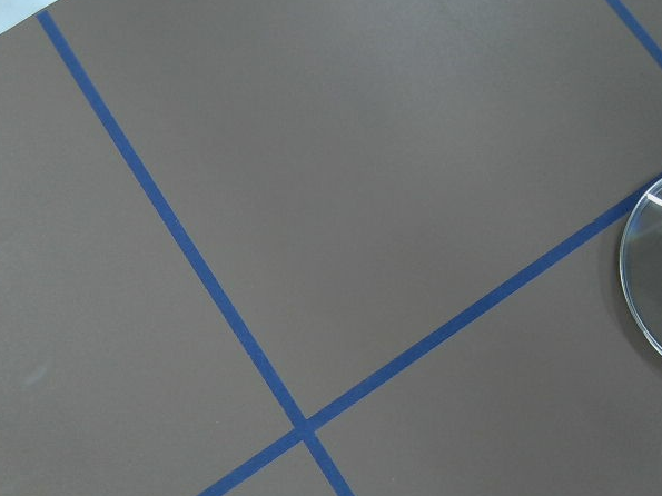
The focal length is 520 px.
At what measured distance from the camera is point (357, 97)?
416 mm

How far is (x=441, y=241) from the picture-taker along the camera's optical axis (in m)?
0.397

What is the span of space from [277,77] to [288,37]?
0.036 metres

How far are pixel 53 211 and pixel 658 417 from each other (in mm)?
483

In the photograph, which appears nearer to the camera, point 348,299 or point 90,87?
point 348,299

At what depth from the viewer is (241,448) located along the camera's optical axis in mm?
375

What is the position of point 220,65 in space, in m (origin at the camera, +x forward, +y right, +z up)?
(0.422, -0.089, 0.148)

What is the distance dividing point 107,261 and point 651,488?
43.7 cm

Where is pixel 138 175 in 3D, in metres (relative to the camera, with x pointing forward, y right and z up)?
(0.408, -0.151, 0.057)

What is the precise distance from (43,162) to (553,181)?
1.315ft

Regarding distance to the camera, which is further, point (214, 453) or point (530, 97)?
point (530, 97)

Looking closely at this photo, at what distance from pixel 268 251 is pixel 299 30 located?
18.5 centimetres

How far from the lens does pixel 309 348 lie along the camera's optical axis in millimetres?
386

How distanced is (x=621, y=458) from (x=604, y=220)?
178 mm

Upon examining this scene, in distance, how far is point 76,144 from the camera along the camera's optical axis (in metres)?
0.412

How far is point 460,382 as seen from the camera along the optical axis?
38.1 centimetres

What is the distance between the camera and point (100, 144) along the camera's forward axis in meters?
0.412

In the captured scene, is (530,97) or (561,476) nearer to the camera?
(561,476)

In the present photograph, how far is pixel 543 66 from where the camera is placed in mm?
419

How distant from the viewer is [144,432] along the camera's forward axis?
14.86 inches

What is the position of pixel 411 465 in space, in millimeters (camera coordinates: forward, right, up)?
(372, 58, -158)
